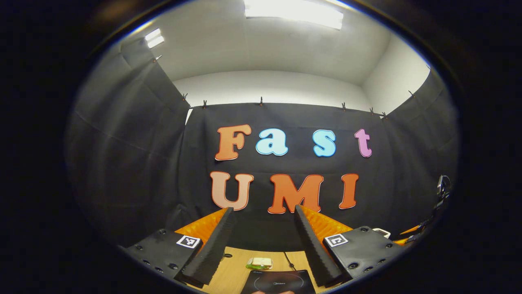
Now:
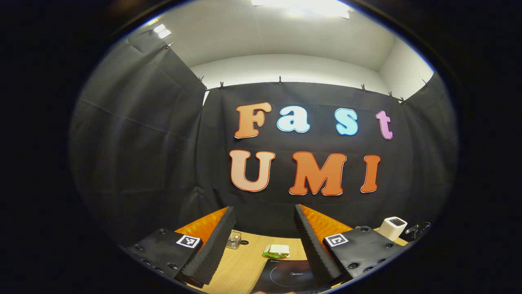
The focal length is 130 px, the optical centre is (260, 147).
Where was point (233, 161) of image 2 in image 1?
[213, 182]
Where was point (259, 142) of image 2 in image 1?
[238, 164]
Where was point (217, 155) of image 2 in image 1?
[198, 175]
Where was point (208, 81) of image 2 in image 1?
[192, 97]
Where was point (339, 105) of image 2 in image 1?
[318, 126]
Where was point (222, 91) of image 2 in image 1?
[204, 110]
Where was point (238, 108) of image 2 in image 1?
[219, 130]
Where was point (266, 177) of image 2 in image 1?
[246, 197]
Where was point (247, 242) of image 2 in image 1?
[230, 255]
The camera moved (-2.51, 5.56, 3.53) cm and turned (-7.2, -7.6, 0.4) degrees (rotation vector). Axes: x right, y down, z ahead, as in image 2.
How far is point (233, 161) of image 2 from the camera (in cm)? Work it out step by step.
In image 1: (213, 182)
Lens distortion: too large to triangulate
Depth by eye ~ 84.9 cm
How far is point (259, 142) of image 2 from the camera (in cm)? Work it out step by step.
In image 1: (238, 164)
Lens distortion: small
With the camera's turn undone = (238, 164) rotated by (7.2, 7.6, -0.4) degrees = (256, 148)
Disparity in y = 148 - 142 = 6 px, too small to triangulate
Depth by eye ~ 83.0 cm
